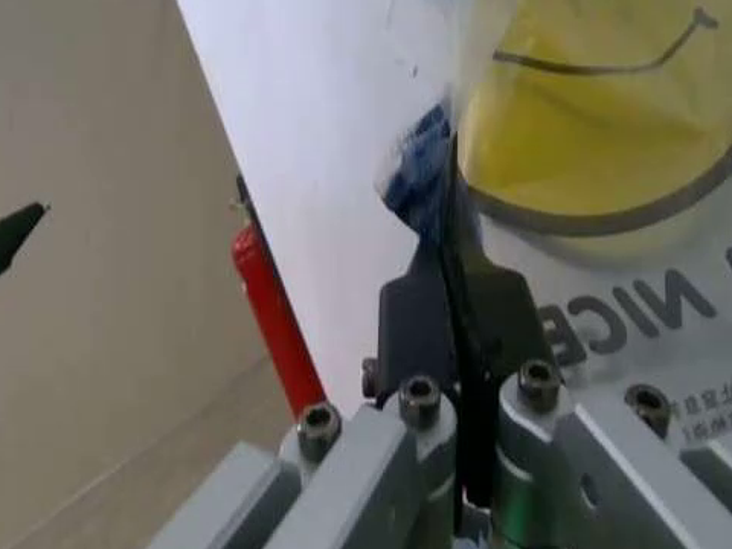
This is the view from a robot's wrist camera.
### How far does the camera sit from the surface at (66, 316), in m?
1.98 m

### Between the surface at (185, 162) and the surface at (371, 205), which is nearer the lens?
the surface at (371, 205)

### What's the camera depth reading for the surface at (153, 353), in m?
2.12 m

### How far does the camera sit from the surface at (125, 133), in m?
2.06 m

